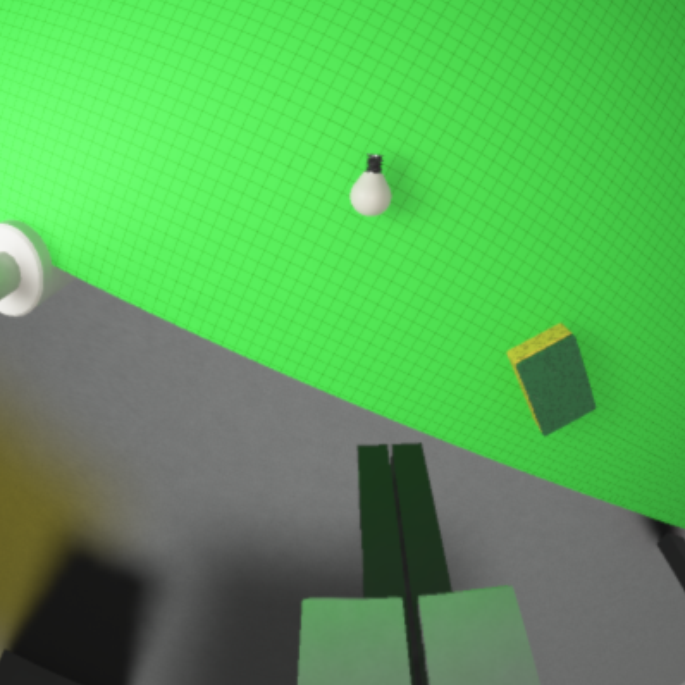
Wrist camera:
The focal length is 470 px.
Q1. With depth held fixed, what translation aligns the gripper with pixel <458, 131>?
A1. Right: 7.9 centimetres; up: 7.0 centimetres

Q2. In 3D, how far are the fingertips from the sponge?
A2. ~32.7 centimetres

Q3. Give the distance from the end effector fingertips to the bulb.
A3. ~24.8 centimetres

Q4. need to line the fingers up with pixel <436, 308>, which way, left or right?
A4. Right

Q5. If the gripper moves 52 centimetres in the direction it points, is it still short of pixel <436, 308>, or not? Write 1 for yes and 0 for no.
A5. 0

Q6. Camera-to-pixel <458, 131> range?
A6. ~33.8 centimetres

